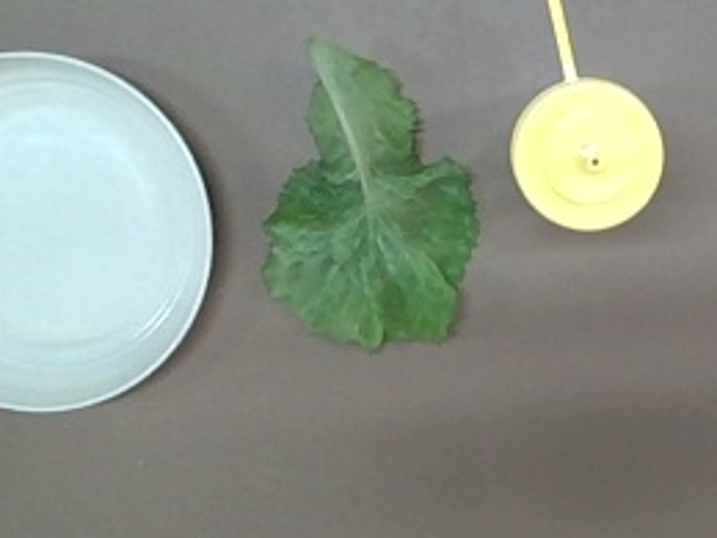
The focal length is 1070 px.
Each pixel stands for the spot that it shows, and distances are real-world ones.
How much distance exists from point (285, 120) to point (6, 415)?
0.781 feet

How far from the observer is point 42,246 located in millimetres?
639

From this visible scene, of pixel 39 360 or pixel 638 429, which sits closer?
pixel 638 429

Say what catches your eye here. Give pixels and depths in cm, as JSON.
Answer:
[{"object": "yellow squeeze bottle", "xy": [591, 150], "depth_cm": 42.6}, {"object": "crinkled green lettuce leaf", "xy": [373, 230], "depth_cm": 59.2}, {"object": "beige-white plate", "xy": [34, 230], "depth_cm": 63.7}]

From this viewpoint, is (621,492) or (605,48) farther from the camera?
(621,492)

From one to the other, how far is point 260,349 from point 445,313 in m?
0.110

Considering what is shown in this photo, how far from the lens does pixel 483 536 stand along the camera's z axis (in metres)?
0.631

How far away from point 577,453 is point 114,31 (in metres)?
0.354

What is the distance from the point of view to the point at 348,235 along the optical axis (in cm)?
59.5

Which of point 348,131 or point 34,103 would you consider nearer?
point 348,131

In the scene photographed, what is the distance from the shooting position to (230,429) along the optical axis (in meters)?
0.646

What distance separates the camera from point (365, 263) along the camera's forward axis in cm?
59.9

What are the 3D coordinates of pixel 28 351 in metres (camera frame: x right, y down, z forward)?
(-0.182, 0.045, 0.647)

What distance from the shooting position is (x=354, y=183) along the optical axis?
23.49 inches

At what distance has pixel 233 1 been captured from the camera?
604 mm

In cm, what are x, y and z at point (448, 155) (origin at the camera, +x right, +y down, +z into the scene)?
(5.1, -6.4, 59.8)

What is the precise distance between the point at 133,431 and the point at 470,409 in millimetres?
196

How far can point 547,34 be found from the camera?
0.577m
